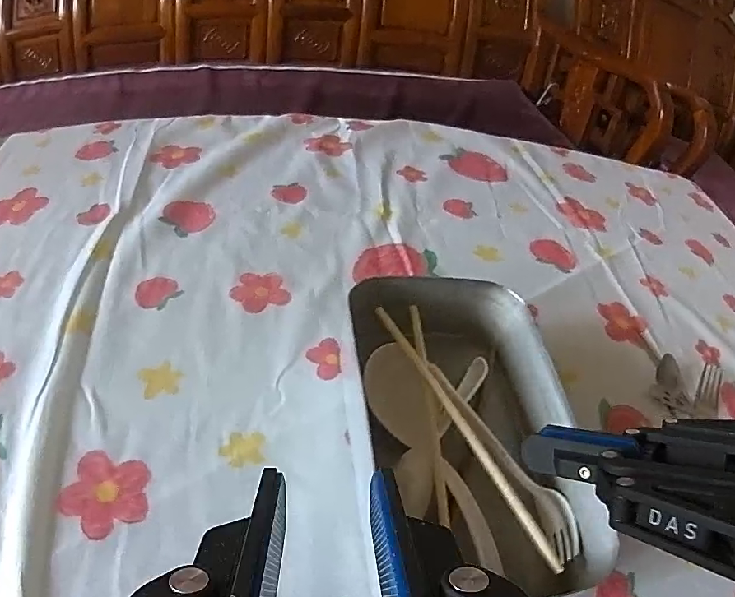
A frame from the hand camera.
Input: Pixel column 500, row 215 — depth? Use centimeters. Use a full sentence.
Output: Looking through the camera, pixel column 500, row 215 is about 51.7 cm away.
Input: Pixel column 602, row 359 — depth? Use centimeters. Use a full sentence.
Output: Looking through the camera, pixel column 602, row 359 is about 38.5 cm away.
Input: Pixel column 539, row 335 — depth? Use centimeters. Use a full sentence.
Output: Looking through the camera, pixel column 539, row 335 is about 31.2 cm away.
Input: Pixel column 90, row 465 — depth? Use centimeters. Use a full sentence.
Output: Looking through the camera, pixel column 90, row 465 is about 25.0 cm away.
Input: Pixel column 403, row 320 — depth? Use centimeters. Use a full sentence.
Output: Looking through the camera, pixel column 403, row 320 is about 34.3 cm away.
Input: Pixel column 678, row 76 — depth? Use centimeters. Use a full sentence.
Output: Looking through the camera, pixel column 678, row 76 is about 126.0 cm away.
